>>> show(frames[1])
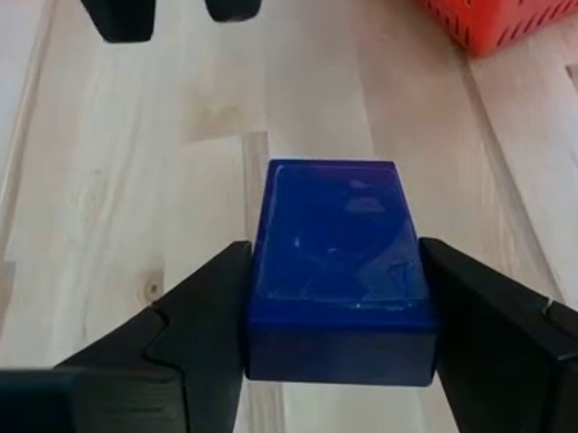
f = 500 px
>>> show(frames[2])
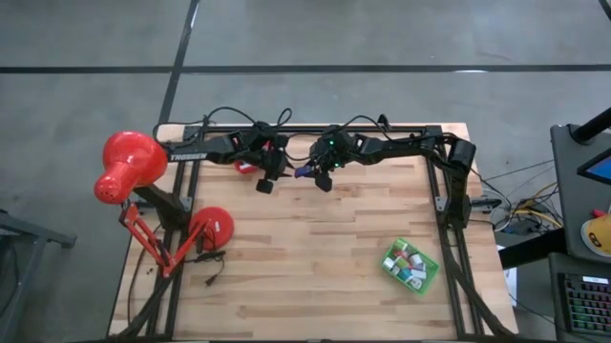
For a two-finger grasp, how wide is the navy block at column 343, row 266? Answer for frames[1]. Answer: approximately 32 mm
